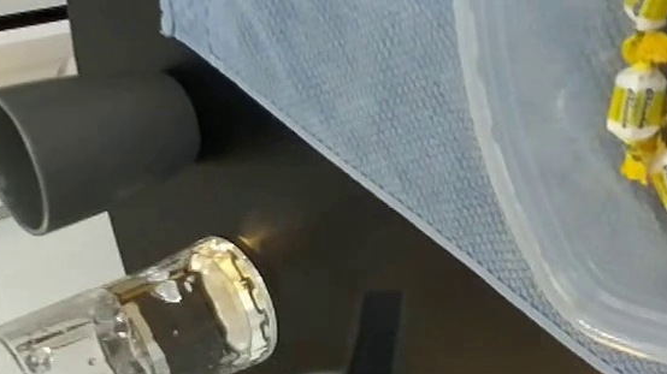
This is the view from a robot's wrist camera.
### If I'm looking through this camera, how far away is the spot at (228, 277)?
Approx. 59.9 cm.

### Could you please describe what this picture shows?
The picture shows a dark surface with a light blue cloth, a translucent container or lid with yellow-and-white wrapped candies, a clear glass, and a dark grey cup-like object.

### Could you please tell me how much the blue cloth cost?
I'm sorry, but I can't tell the cloth's price from the photo.

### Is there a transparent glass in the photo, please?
Yes, there is a transparent glass in the photo.

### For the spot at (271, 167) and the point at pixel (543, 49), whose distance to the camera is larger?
The spot at (271, 167).

